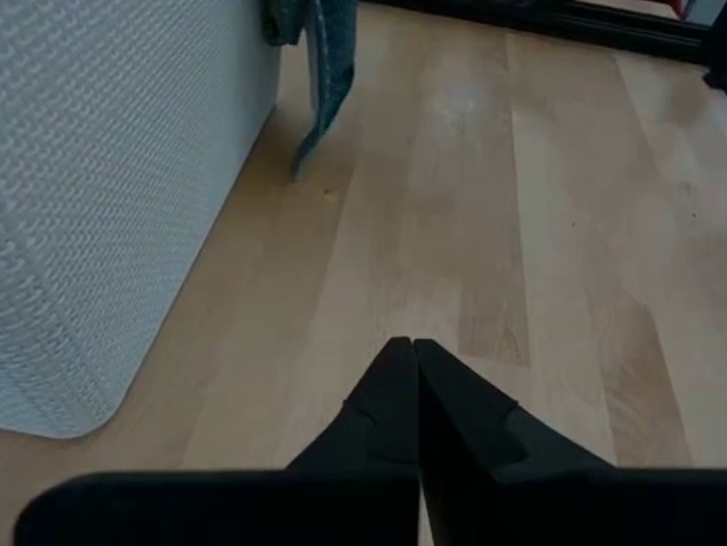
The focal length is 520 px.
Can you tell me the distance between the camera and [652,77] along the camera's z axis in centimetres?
56.3

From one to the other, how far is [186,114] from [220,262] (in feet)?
0.32

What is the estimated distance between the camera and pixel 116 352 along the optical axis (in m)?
0.23

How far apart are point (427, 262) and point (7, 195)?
0.793ft

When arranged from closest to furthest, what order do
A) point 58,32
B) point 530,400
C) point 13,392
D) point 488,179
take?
point 58,32 → point 13,392 → point 530,400 → point 488,179

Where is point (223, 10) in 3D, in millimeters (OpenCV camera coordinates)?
(-69, -130, 258)

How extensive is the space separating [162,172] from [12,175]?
0.10m

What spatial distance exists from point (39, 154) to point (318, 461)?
0.13m

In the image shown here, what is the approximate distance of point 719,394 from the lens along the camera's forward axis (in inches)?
11.54

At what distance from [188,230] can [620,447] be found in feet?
0.84

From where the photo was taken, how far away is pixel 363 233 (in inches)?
13.59

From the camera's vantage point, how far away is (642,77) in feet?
1.84

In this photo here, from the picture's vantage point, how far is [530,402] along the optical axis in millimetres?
275

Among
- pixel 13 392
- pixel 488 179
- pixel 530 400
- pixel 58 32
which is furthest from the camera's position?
pixel 488 179

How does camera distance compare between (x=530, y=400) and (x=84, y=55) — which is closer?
(x=84, y=55)

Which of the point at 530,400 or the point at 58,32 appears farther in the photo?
the point at 530,400

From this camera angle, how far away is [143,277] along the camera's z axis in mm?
237

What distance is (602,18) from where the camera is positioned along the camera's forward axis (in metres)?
0.62

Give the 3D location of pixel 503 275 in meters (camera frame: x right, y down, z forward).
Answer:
(0.090, 0.002, 0.336)

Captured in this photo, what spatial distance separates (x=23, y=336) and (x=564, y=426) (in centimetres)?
24.4

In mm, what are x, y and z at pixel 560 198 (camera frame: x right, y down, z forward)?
(152, -57, 398)

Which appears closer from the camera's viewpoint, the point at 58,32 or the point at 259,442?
the point at 58,32

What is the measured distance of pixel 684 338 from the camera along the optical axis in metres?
0.32
